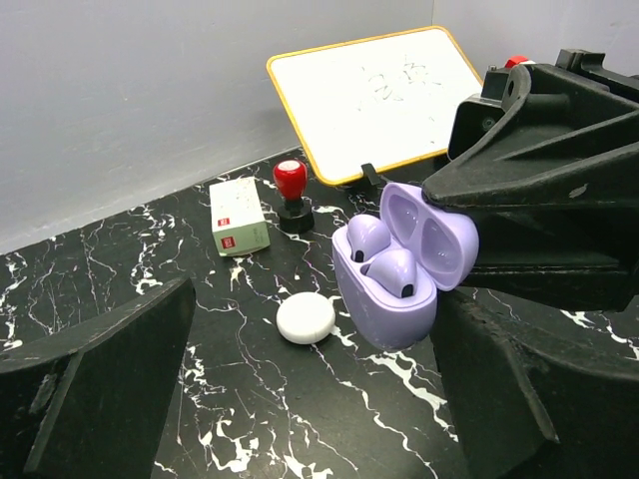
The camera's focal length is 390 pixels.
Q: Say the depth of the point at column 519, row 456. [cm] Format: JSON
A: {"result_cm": 8.1}
